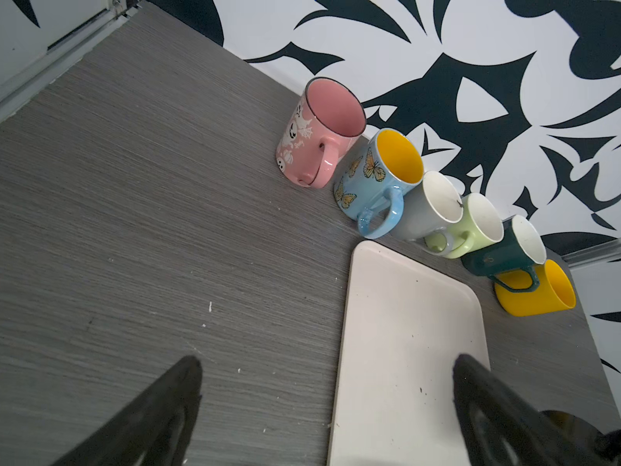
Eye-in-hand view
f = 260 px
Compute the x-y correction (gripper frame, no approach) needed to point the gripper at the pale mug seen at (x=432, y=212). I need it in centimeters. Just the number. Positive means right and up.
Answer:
15, -6
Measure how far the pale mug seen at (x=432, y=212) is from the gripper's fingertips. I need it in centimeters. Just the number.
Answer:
31
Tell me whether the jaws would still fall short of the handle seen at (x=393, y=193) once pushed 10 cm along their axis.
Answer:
Yep
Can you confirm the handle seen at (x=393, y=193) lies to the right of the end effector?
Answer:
Yep
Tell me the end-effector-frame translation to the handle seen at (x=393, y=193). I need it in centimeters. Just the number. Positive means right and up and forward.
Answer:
9, -3, 25
